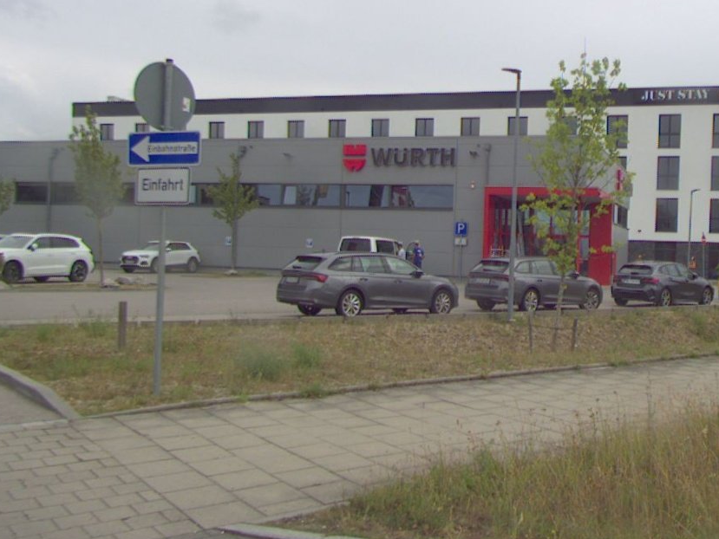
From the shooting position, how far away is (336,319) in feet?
61.0

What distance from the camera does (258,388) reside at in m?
8.21

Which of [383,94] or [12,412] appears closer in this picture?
[12,412]

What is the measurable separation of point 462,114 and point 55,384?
65.4 metres

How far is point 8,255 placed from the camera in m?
30.0

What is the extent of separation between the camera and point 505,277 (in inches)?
861

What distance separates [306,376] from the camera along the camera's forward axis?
8.99 m

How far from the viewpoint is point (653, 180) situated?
213ft

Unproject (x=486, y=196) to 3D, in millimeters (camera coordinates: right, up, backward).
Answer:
(5878, 3244, -39332)

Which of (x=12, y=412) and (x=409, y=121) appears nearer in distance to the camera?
(x=12, y=412)

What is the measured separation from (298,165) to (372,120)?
105 feet

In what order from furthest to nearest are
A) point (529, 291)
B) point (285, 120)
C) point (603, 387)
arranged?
point (285, 120) → point (529, 291) → point (603, 387)

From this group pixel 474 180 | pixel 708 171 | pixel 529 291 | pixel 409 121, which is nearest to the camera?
pixel 529 291

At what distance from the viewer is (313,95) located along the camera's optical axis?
253 feet

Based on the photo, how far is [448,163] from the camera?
40.8m

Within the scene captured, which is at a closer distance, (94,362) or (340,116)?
(94,362)

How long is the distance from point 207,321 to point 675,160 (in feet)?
182

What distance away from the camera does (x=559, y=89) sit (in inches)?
619

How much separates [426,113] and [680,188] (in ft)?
72.3

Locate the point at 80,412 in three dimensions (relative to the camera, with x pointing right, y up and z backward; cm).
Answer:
(-217, -109, -714)

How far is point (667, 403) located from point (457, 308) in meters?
15.0

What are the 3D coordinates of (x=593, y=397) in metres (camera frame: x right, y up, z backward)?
(2.25, -1.18, -8.03)

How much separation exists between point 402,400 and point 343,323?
9.87 m
